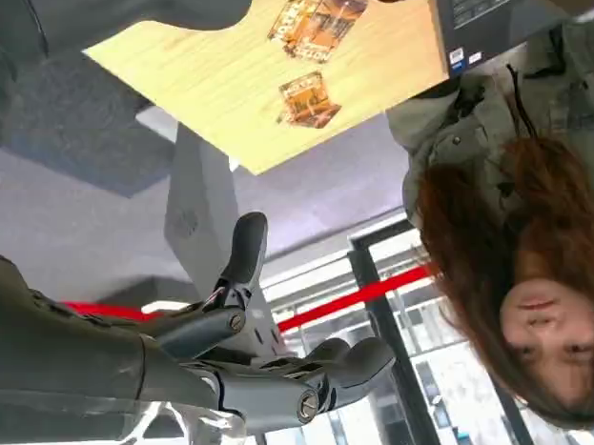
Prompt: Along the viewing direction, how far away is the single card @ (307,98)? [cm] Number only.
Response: 54.7

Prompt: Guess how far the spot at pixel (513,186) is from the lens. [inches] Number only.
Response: 29.0

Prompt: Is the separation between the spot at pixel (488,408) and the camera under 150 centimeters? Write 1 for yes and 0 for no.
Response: 0

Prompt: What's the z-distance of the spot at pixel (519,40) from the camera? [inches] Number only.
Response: 21.6

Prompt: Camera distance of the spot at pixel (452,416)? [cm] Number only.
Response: 327.7

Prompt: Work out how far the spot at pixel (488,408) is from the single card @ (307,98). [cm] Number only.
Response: 341.7

